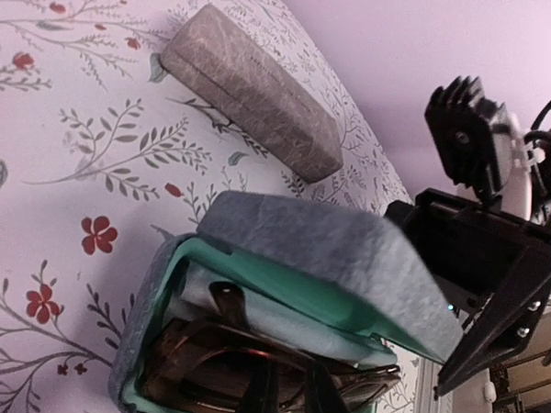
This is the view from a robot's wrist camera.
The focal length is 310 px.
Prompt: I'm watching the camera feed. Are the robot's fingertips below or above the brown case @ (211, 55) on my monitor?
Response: below

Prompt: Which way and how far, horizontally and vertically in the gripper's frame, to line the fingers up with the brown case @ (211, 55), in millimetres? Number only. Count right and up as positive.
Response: -48, 102

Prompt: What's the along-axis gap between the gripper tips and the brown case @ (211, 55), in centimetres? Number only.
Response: 12.9

